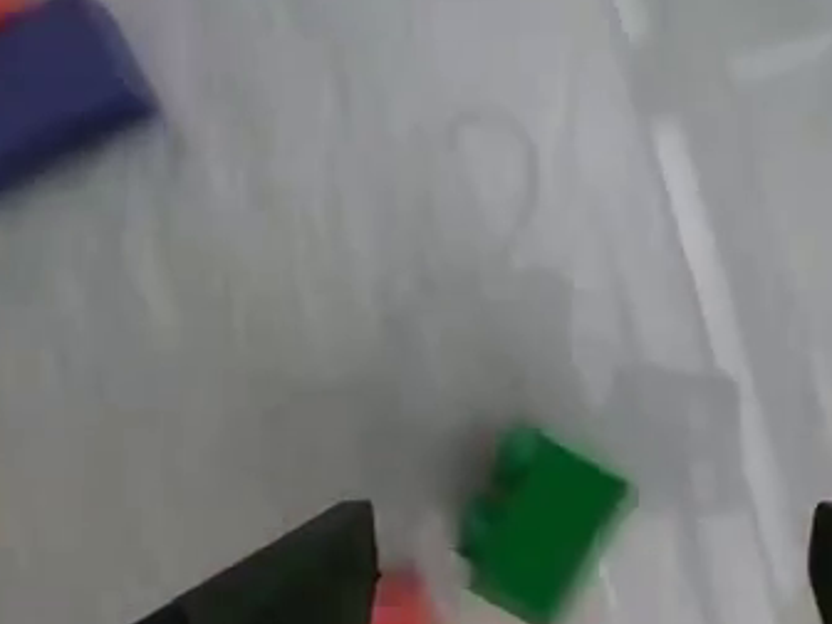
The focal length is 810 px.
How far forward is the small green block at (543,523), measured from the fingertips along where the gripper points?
Something like 0.034m.
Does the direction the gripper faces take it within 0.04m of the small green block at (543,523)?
Yes
